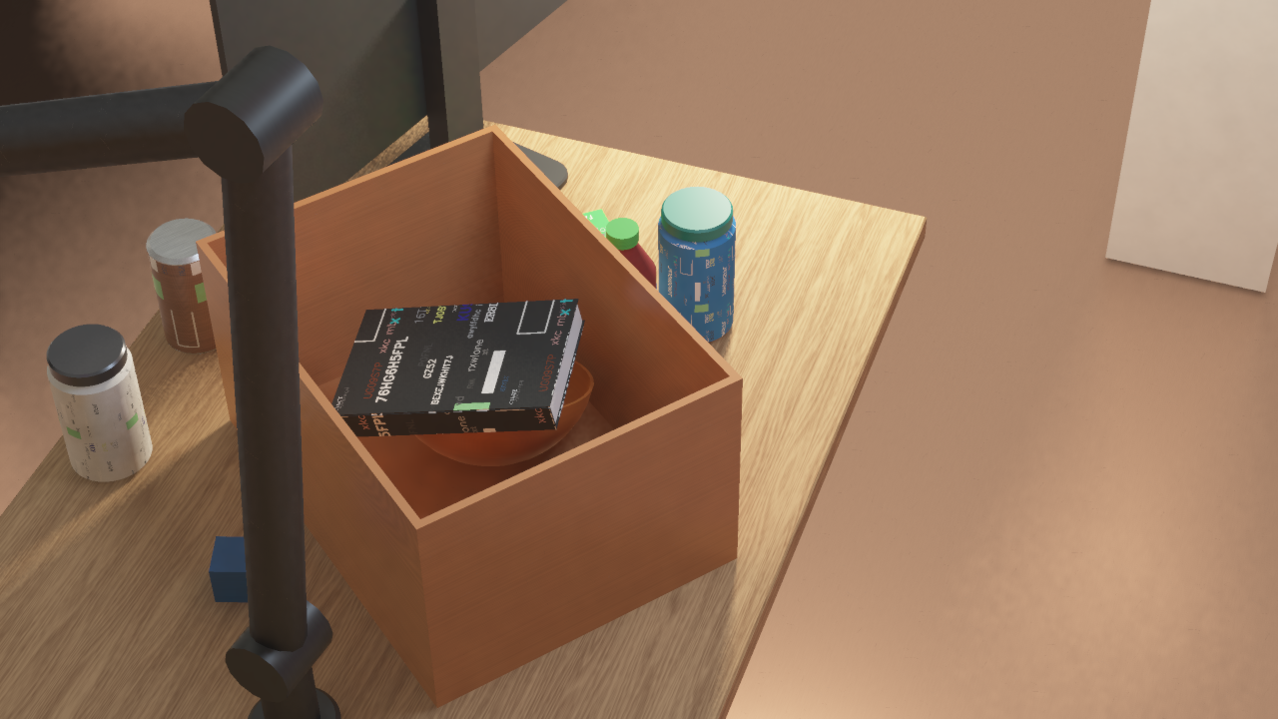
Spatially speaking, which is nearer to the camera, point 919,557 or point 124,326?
point 919,557

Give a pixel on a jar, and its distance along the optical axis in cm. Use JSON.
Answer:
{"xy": [698, 258], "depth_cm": 207.8}

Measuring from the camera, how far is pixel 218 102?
1304 millimetres

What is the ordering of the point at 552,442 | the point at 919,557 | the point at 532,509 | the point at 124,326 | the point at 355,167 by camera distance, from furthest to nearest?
the point at 124,326 → the point at 919,557 → the point at 355,167 → the point at 552,442 → the point at 532,509

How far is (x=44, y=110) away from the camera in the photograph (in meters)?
1.382

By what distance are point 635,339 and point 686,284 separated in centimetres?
16.8

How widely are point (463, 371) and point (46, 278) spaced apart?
5.706ft

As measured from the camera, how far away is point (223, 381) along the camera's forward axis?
6.745ft

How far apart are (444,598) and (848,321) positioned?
1.948 ft

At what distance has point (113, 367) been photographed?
1.952 metres

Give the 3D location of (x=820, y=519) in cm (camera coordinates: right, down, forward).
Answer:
(25.0, 22.1, 308.9)

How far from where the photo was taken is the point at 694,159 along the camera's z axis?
144.29 inches

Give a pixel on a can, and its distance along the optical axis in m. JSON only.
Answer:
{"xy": [181, 285], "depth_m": 2.090}

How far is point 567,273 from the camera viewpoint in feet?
6.643

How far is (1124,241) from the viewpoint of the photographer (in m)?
3.439

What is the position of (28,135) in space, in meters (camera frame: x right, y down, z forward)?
(-0.377, -0.138, 1.382)

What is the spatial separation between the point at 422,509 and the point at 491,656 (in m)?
0.205

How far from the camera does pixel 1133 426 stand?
10.539 ft

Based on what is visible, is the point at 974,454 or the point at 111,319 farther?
the point at 111,319
